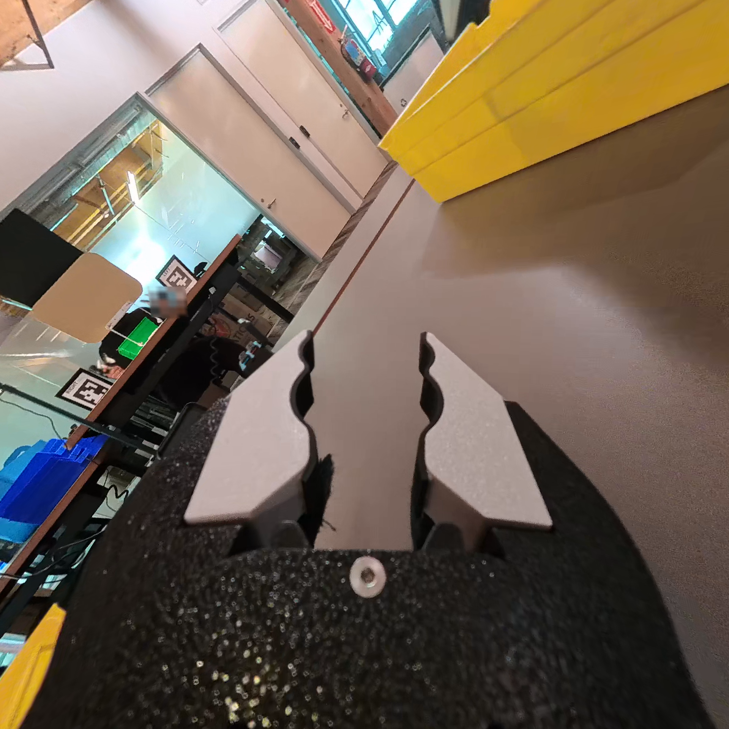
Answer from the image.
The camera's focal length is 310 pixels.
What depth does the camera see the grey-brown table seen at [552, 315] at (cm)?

Around 17.7 cm

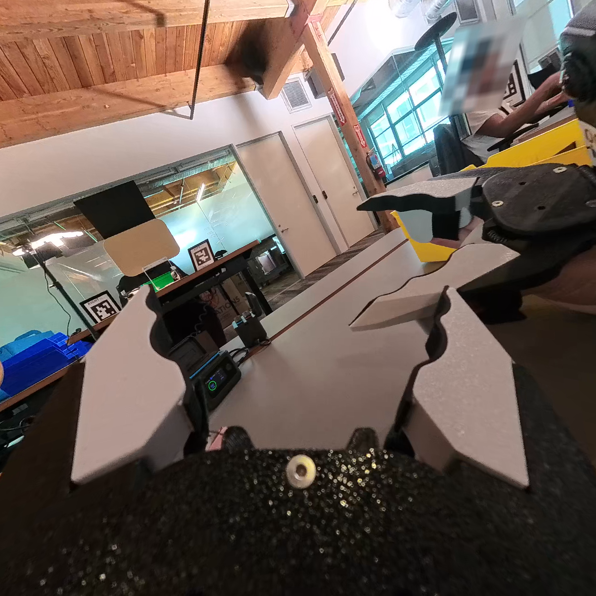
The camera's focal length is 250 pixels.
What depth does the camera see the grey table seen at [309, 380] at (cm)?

Around 28.5 cm

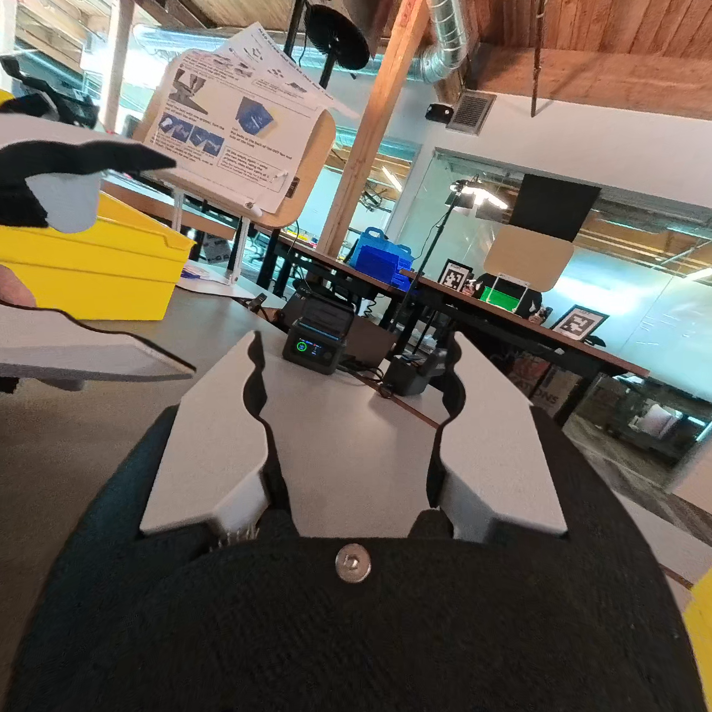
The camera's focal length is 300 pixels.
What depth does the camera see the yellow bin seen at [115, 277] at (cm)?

Around 28.6 cm

